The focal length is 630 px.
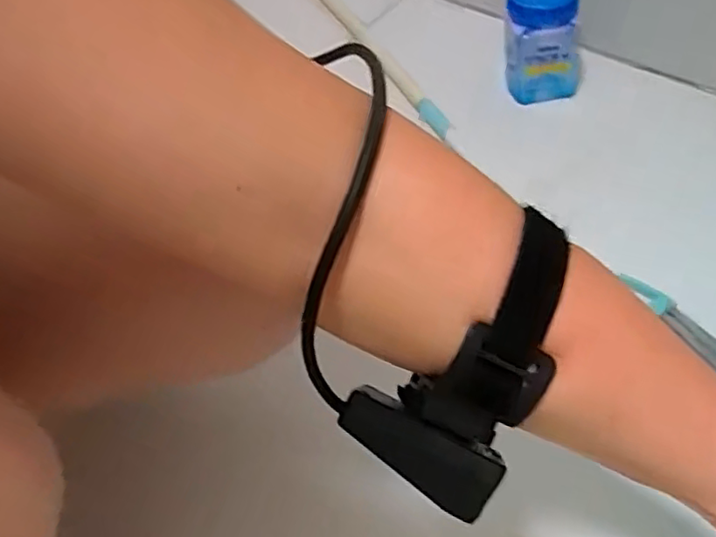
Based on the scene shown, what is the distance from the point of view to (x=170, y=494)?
1.514 ft

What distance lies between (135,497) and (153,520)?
0.021m

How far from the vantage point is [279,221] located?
0.211 metres

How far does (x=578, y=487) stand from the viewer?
0.439m

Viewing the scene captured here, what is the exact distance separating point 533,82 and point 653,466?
56.5 cm

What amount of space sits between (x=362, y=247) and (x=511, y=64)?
55.2cm

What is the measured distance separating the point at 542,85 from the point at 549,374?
55.6cm

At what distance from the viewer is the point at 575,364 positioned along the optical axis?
8.35 inches

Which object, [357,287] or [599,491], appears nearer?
[357,287]

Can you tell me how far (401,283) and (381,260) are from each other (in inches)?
0.42

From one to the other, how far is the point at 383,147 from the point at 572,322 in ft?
0.294

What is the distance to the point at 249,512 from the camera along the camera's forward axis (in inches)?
18.25

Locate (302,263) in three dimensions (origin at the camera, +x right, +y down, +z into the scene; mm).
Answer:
(-17, -1, 221)

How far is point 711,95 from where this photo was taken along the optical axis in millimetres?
660

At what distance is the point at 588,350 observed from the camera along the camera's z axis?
0.696 ft

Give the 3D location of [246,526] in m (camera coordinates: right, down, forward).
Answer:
(-0.076, 0.186, 0.462)

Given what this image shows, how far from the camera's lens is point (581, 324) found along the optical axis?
8.39 inches

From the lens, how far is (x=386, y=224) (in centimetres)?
21.1

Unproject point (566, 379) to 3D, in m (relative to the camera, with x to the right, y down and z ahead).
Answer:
(0.076, 0.040, 0.214)
